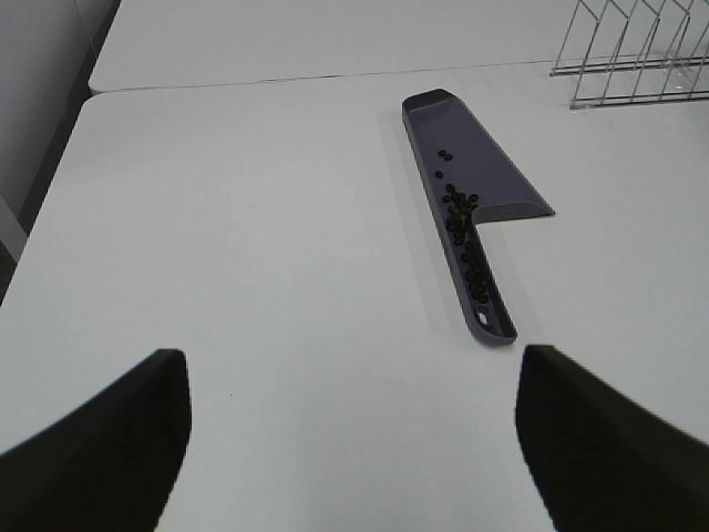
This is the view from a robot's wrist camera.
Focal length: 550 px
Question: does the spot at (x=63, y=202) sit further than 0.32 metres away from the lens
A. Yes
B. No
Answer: A

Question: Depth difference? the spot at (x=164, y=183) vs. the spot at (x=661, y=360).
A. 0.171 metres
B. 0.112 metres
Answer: B

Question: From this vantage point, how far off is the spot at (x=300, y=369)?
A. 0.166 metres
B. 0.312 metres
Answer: B

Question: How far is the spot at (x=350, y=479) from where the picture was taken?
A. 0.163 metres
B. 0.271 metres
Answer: B

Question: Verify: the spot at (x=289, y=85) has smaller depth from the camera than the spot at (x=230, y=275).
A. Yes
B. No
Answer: B

